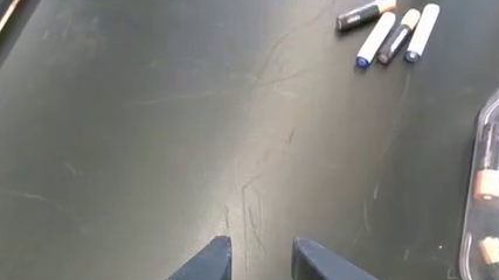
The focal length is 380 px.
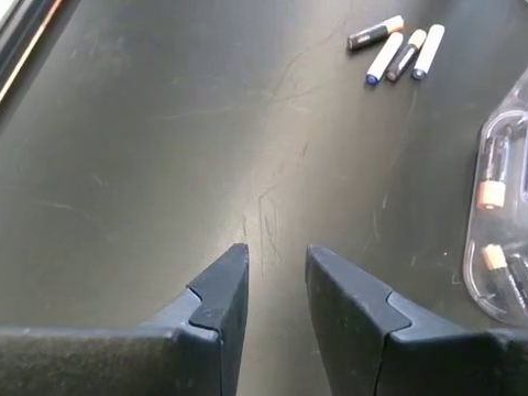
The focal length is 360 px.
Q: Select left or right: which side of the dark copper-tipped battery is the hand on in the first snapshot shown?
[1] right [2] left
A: 2
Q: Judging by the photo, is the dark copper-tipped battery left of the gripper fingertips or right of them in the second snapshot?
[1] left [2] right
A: 2
